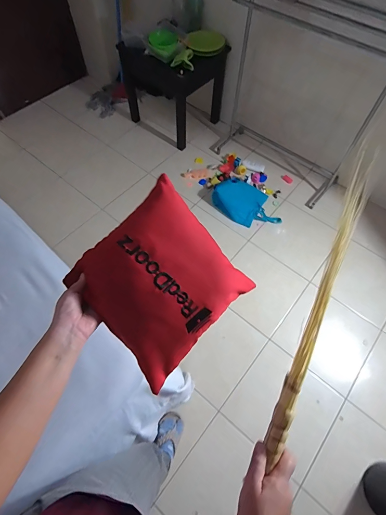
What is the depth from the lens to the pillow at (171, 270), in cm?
48.5
